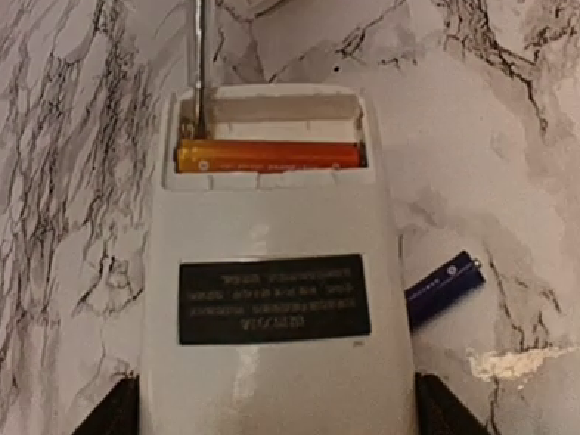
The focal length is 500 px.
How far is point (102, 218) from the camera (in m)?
0.215
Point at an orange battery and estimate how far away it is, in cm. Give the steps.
Position in the image: (198, 155)
Edges: (176, 155), (360, 155)
Apparent size = 360 − 176 = 184 px
Physical size ≈ 4.3 cm
Distance from the camera = focal length × physical size / apparent size = 500 × 4.3 / 184 = 11.7 cm
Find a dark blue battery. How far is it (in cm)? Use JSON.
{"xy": [458, 277], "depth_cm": 11.7}
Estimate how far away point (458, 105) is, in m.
0.149
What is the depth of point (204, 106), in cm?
12.5
